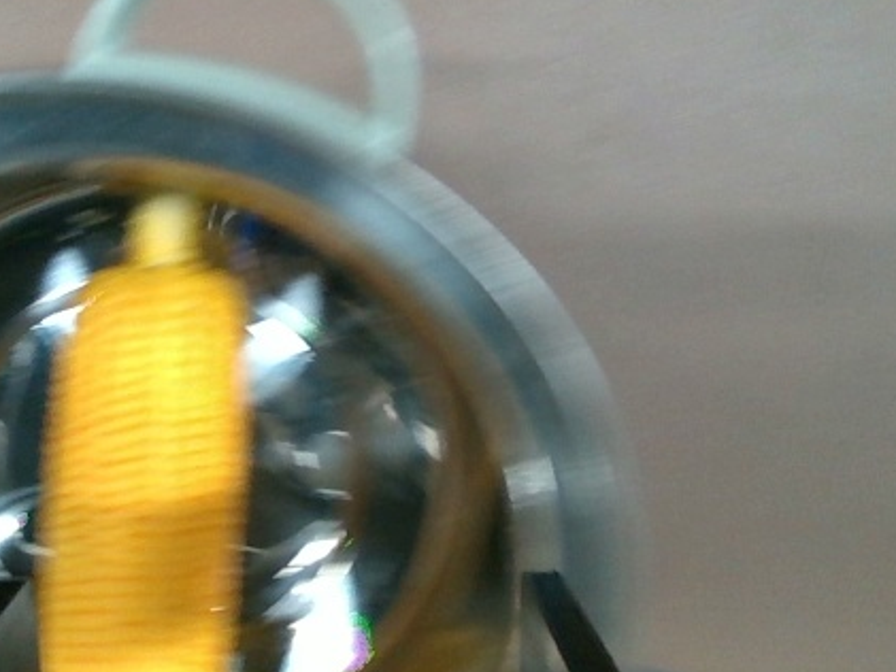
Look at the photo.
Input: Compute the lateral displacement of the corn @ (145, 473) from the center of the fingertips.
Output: 3.1 centimetres left
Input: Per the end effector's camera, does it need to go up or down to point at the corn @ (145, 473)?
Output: up
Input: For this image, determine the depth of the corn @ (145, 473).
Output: around 18.1 centimetres
